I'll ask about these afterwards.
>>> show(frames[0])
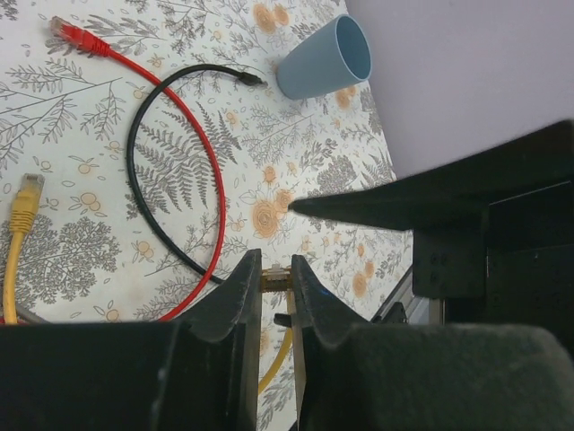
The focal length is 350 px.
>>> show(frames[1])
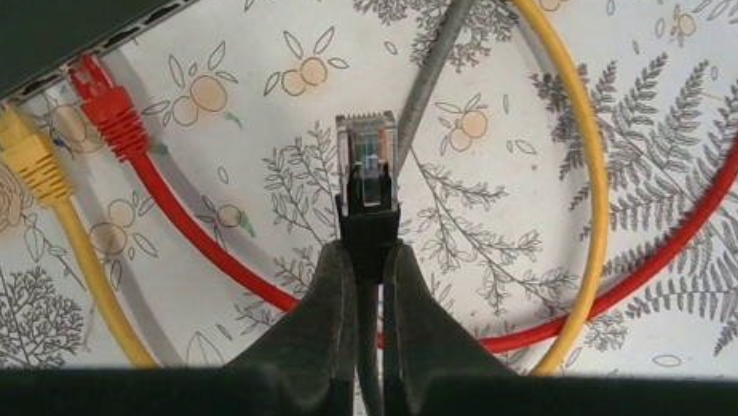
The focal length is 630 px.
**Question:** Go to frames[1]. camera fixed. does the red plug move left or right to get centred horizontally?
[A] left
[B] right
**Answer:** [B]

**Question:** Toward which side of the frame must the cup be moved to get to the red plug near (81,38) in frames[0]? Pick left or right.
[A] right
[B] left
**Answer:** [B]

